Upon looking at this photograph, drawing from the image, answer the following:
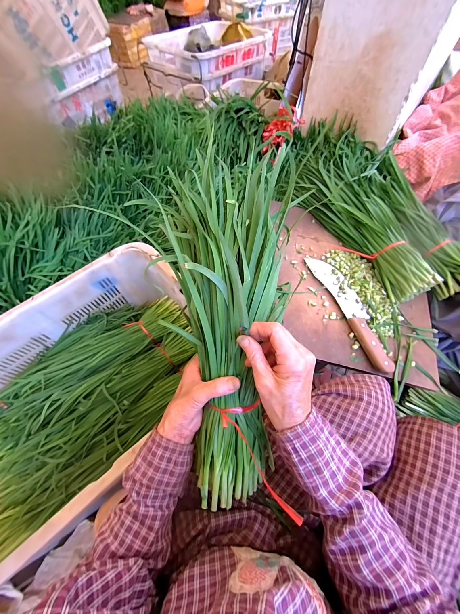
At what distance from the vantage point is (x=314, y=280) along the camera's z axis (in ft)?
1.774

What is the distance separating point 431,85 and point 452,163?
0.571 metres

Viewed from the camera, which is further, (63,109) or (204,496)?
(63,109)

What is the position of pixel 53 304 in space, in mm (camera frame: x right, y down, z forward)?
(-455, -7, 596)

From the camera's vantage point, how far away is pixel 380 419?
1.150 feet

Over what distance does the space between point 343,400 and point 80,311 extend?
2.284 feet

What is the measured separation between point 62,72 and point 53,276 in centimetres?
119.1

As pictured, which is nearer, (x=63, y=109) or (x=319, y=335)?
(x=319, y=335)

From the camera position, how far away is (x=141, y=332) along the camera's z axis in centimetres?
67.6

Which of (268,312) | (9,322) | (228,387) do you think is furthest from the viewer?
(9,322)

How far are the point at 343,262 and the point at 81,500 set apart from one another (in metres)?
0.685

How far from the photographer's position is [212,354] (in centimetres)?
29.0

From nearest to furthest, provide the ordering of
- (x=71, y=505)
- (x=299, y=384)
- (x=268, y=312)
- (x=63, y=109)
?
(x=299, y=384)
(x=268, y=312)
(x=71, y=505)
(x=63, y=109)

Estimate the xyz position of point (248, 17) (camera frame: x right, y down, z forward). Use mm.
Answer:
(133, -2092, 1671)

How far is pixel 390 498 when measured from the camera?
1.098ft

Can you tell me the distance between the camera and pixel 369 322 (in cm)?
49.3

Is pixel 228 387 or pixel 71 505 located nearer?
pixel 228 387

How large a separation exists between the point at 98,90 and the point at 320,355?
1.804 metres

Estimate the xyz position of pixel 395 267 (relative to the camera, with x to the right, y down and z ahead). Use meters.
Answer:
(0.350, -0.084, 0.487)

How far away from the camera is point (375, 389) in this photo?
0.379 meters

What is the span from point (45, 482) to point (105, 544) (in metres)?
0.313

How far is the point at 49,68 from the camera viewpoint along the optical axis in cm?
106.7

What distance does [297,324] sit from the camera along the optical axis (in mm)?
493
